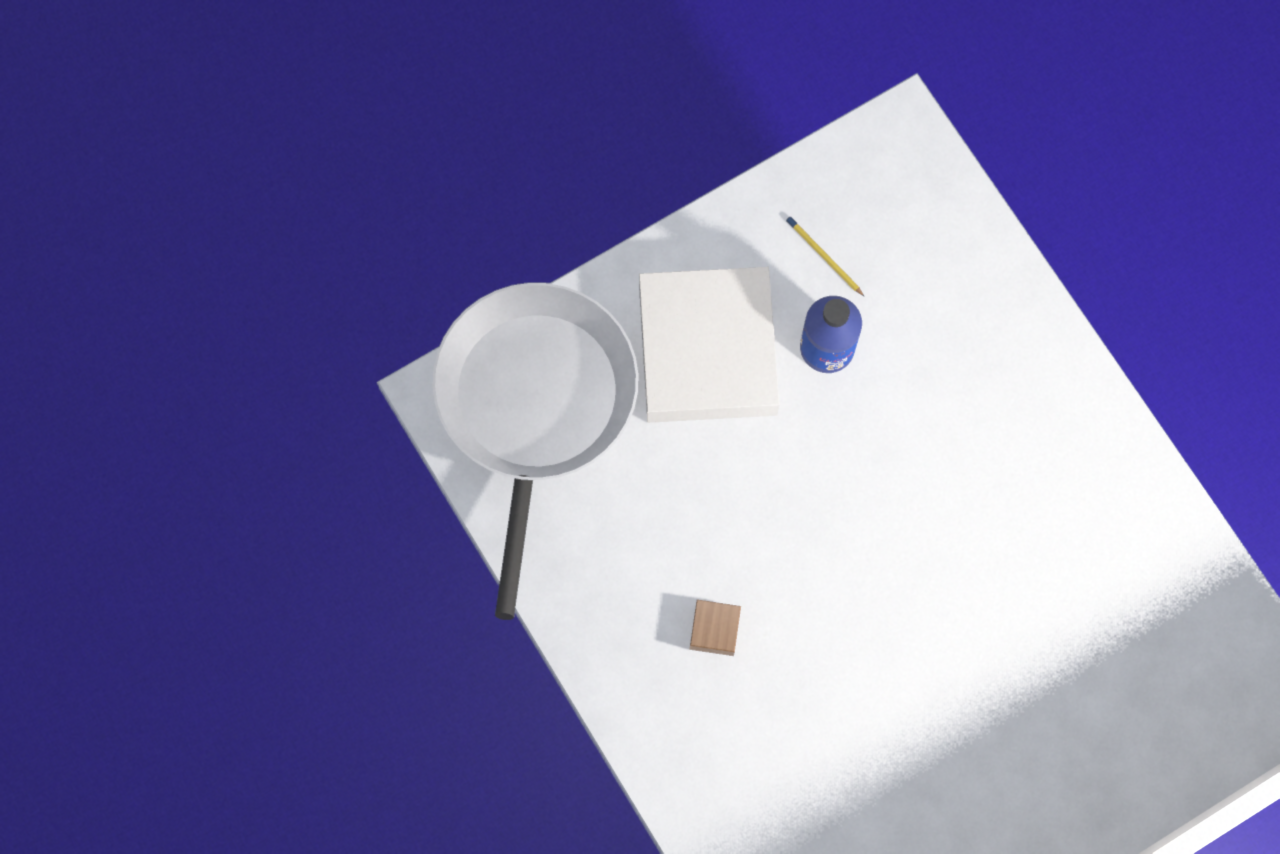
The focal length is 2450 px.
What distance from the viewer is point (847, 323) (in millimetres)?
2792

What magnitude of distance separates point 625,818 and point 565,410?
837 millimetres

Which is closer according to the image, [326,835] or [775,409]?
[775,409]

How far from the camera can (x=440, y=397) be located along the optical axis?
2848mm

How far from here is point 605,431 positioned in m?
2.866

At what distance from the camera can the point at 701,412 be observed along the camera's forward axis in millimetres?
2850

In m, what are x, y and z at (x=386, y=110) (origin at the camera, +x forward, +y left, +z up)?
(3.772, 0.391, 0.488)

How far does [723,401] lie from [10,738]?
1.296 metres

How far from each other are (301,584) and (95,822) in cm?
44.5

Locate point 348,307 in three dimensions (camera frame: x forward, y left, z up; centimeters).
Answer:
(368.6, 43.9, 18.0)

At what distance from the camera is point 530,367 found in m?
2.894

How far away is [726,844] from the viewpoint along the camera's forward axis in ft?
9.018

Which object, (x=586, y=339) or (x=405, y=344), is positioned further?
(x=405, y=344)

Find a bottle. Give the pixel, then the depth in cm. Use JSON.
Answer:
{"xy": [830, 334], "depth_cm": 279.5}

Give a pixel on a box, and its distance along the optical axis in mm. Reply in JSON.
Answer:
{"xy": [708, 344], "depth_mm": 2857}

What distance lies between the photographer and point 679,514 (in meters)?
2.851

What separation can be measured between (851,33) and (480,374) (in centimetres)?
119.0

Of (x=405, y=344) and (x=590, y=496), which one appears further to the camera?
(x=405, y=344)

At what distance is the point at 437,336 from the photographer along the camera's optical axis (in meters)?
3.674
